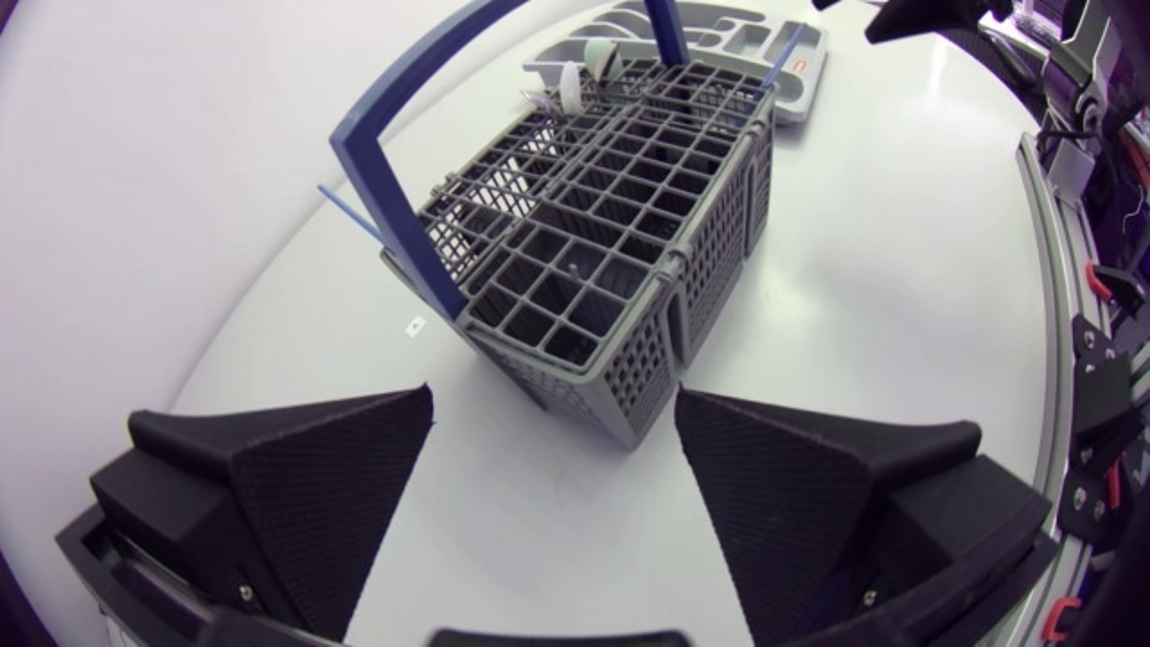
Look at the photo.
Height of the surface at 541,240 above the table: 0.117 m
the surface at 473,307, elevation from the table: 0.121 m
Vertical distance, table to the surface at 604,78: 0.127 m
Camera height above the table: 0.240 m
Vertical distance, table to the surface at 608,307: 0.116 m
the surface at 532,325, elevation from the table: 0.113 m
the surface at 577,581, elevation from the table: 0.000 m
